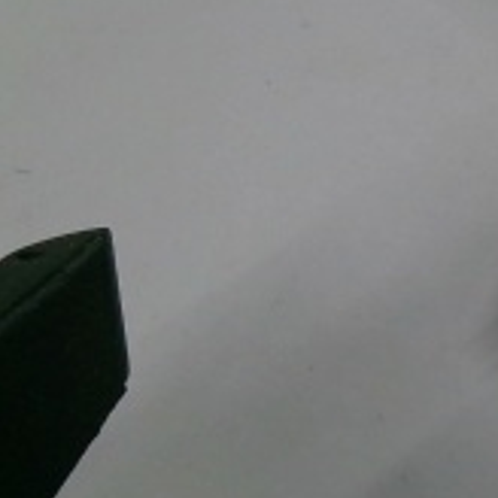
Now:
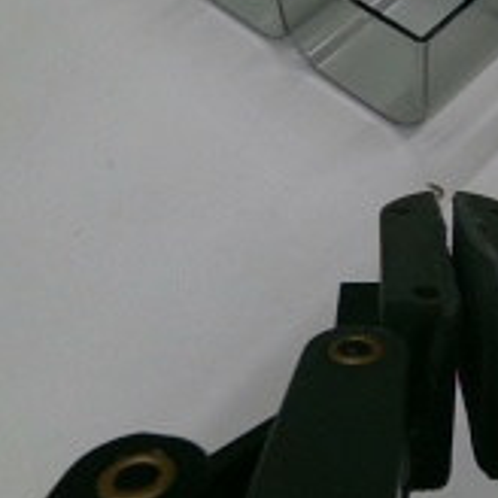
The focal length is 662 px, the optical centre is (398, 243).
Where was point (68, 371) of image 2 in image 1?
[249, 206]
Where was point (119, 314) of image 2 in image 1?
[305, 160]
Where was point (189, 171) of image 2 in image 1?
[385, 39]
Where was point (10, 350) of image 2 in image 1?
[194, 180]
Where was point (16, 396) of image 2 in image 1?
[196, 222]
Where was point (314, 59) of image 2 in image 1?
out of view
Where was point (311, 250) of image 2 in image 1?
out of view
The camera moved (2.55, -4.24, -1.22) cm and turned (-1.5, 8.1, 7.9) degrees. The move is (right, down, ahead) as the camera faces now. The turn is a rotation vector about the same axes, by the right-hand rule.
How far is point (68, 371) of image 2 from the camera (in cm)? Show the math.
In image 1: (249, 206)
Lens distortion: small
Corrected for the turn = (249, 206) rotated by (1.5, -8.1, -7.9) degrees = (142, 215)
Parallax in y = 215 - 371 = -156 px
Pixels from centre = 215 - 243 = -28 px
Depth = (focal length × move down - pixels from centre × move ahead) / parallax = (662 × (-4.24) - (-28) × (-1.22)) / (-156) = (-2806.88 - 34.16) / (-156) = -2841.04 / (-156) = 18.2 cm
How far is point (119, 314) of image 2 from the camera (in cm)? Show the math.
In image 1: (305, 160)
Lens distortion: small
Corrected for the turn = (305, 160) rotated by (1.5, -8.1, -7.9) degrees = (194, 160)
Parallax in y = 160 - 314 = -154 px
Pixels from centre = 160 - 243 = -83 px
Depth = (focal length × move down - pixels from centre × move ahead) / parallax = (662 × (-4.24) - (-83) × (-1.22)) / (-154) = (-2806.88 - 101.26) / (-154) = -2908.14 / (-154) = 18.9 cm
